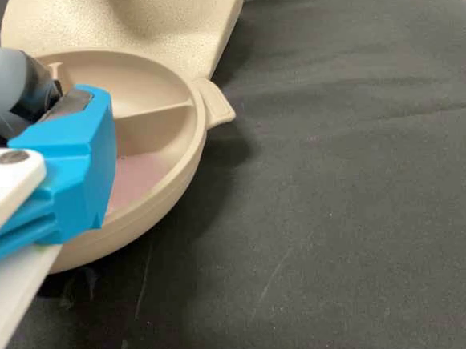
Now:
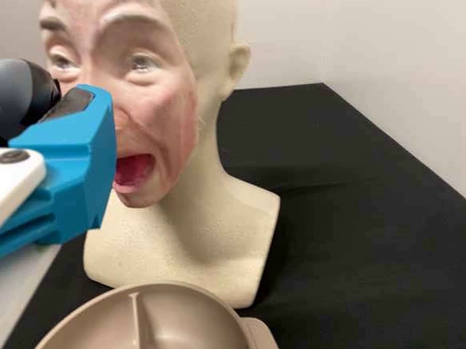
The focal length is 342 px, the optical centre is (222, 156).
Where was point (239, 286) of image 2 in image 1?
[188, 64]
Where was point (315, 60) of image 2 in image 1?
out of view
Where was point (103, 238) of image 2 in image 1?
[19, 16]
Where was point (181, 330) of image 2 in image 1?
[116, 104]
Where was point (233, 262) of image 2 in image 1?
[182, 38]
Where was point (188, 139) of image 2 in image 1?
out of view
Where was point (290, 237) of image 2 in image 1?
[257, 36]
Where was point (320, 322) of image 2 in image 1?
[281, 101]
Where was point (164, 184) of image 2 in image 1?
out of view
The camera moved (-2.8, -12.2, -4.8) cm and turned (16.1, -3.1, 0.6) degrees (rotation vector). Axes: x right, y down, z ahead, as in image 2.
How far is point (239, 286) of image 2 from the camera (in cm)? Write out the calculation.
Match in image 1: (188, 64)
Lens distortion: small
Without the rotation = (188, 64) rotated by (-16.1, 3.1, -0.6) degrees = (207, 163)
Shift in y = 163 − 286 = -123 px
Pixels from centre = 163 − 156 = 7 px
Depth = (focal length × move down − pixels from centre × move ahead) / shift = (342 × (-12.2) − 7 × (-4.8)) / (-123) = (-4172.4 − (-33.6)) / (-123) = -4138.8 / (-123) = 33.6 cm
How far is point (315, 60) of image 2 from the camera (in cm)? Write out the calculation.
Match in image 1: out of view, so can't triangulate
Depth ≈ 87.7 cm
